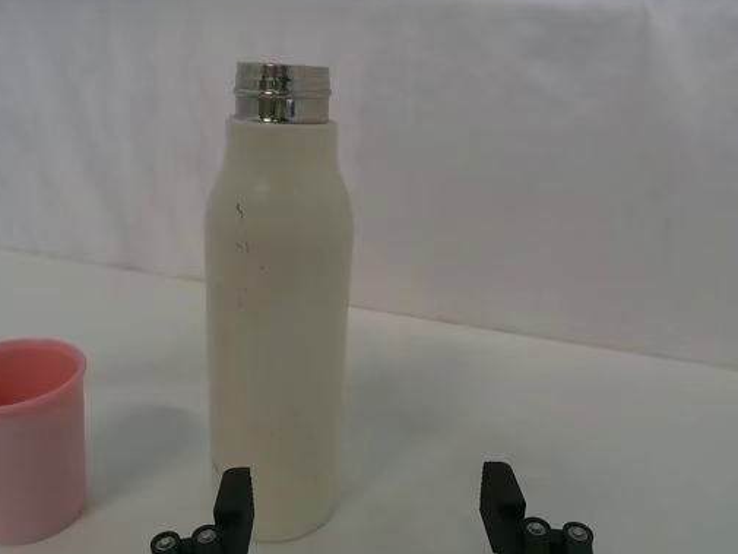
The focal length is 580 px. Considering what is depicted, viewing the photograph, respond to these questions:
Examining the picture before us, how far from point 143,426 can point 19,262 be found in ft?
1.203

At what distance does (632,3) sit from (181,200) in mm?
422

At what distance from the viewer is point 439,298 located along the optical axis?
0.548m

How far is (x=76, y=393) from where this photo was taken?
0.879 ft

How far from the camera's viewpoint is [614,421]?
0.414m

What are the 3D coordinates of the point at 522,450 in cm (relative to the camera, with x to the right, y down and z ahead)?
(9.9, 11.3, 37.4)

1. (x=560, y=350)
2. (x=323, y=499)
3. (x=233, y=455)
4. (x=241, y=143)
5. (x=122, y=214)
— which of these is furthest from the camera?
(x=122, y=214)

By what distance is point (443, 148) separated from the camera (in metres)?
0.497

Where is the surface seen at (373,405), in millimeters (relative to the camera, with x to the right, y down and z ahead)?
(3, 93, 413)

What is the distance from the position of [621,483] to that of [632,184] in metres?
0.243

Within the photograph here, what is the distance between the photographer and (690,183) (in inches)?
18.30

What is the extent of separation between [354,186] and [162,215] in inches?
8.09

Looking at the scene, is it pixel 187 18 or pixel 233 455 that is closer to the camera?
pixel 233 455

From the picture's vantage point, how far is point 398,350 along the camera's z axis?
497mm

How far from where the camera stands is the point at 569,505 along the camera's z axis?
0.328 m

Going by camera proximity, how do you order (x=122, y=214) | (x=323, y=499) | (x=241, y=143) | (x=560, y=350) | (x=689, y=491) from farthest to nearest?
(x=122, y=214), (x=560, y=350), (x=689, y=491), (x=323, y=499), (x=241, y=143)

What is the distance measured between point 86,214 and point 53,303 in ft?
0.377

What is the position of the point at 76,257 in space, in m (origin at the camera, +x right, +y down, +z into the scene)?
(-0.324, -0.021, 0.624)

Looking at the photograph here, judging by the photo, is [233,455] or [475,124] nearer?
[233,455]

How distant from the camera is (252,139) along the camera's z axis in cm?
22.3

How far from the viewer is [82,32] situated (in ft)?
1.742

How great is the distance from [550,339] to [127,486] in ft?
1.248

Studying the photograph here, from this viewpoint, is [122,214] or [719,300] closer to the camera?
[719,300]
